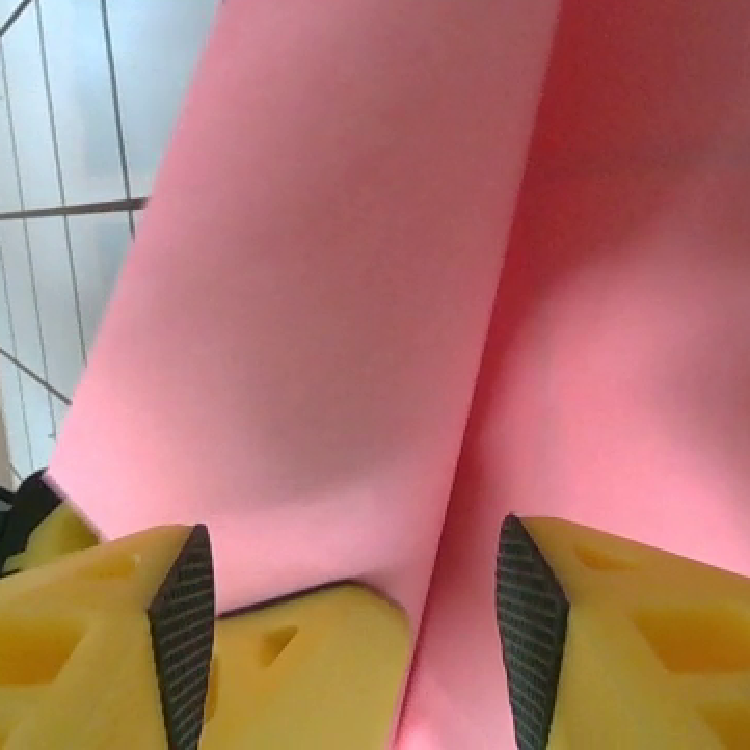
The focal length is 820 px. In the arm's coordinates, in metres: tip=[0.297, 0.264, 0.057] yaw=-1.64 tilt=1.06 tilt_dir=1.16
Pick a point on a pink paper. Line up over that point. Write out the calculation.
Pink paper: pixel (742, 375)
Spot straight below the gripper: (627, 471)
Offset right in the picture ≈ 0.016 m
Offset up in the picture ≈ 0.018 m
Picture right, in the arm's axes = (cos(yaw), sin(yaw)) = (cos(-1.64), sin(-1.64)) = (-0.069, -0.998)
Picture up, in the arm's axes = (-sin(yaw), cos(yaw)) = (0.998, -0.069)
Move = offset right × picture right + offset up × picture up = 0.016 × (-0.069, -0.998) + 0.018 × (0.998, -0.069) = (0.017, -0.017) m
Target = tip + move = (0.297, 0.264) + (0.017, -0.017) = (0.314, 0.247) m
Length of the move = √(0.017² + (-0.017)²) = 0.024 m
Lined up to begin with (within 0.02 m)? 0.024 ≥ 0.02, so no
